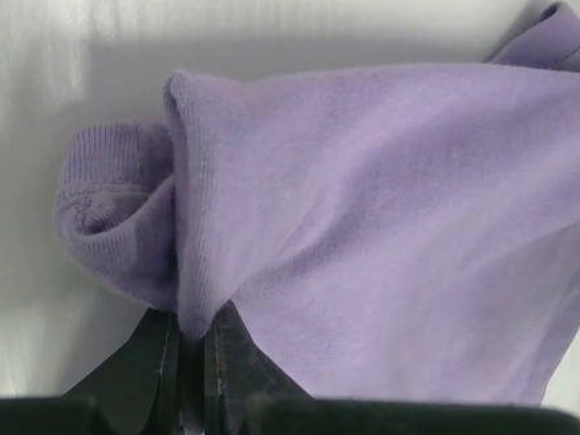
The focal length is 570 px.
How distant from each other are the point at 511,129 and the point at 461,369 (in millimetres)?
108

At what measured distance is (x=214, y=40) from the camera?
0.466 ft

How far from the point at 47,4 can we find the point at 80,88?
19 mm

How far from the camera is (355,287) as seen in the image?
0.188 metres

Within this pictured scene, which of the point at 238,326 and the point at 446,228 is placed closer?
the point at 238,326

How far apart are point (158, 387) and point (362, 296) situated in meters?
0.117

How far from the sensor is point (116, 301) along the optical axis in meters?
0.153

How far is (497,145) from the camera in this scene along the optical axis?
0.660ft

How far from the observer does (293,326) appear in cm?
17.5

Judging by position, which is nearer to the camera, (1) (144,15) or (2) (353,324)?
(1) (144,15)

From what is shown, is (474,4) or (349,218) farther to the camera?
(474,4)

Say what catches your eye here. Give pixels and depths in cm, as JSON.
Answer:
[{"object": "lavender t-shirt", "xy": [406, 220], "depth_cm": 18.8}]

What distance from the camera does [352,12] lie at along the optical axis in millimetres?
168

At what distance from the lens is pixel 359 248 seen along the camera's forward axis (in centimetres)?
18.0

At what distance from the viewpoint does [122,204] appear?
0.129 metres

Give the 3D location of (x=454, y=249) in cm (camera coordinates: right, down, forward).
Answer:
(5.8, 1.2, 21.8)

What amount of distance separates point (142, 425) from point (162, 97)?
8.2 centimetres

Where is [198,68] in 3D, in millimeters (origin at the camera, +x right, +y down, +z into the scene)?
(-23, -37, 142)
